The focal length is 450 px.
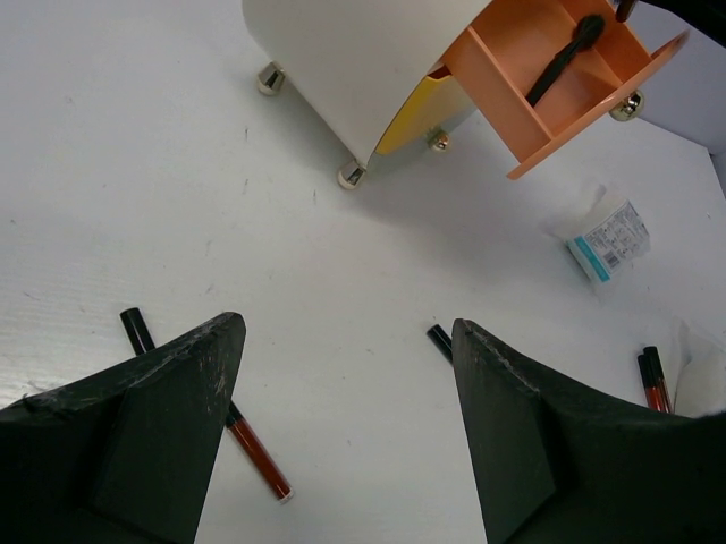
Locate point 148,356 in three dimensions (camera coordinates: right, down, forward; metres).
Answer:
(-0.051, 0.019, 0.104)

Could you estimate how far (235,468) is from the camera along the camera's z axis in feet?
1.018

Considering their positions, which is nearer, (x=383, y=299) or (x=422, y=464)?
(x=422, y=464)

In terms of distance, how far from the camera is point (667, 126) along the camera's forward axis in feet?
2.505

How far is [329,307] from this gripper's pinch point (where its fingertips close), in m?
0.236

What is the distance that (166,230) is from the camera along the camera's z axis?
0.350 m

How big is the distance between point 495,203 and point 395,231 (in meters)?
0.148

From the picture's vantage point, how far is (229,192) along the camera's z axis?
0.384 meters

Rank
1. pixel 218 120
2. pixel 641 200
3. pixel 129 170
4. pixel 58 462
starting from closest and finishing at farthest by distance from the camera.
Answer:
pixel 58 462, pixel 129 170, pixel 218 120, pixel 641 200

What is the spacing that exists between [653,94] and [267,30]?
65.3 centimetres

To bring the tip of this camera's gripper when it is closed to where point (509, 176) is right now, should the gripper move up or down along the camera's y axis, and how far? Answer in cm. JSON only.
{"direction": "up", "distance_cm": 8.0}

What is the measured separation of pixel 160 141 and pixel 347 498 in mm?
327

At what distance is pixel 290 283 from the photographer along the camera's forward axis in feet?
1.238

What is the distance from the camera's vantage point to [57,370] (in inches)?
11.34

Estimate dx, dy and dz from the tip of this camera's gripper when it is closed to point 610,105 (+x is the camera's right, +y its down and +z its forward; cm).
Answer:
(15.1, -11.7, 10.9)

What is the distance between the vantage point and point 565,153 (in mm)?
610

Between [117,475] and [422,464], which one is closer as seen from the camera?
[117,475]

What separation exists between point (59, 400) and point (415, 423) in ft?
1.097

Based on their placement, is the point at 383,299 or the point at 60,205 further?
the point at 383,299

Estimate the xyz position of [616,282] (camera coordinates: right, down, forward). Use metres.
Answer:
(0.319, 0.008, 0.556)

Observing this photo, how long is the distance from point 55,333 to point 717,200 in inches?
36.96

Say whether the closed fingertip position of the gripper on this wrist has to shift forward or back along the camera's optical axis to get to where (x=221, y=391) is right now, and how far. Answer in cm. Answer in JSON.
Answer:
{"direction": "back", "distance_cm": 1.8}

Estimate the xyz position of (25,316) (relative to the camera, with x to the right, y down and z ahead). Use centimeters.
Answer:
(-22.3, 2.7, 29.1)

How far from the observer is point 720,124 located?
29.85 inches

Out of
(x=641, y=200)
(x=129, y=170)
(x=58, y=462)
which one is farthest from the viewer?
(x=641, y=200)

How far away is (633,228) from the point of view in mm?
532

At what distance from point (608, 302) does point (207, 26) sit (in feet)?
1.770
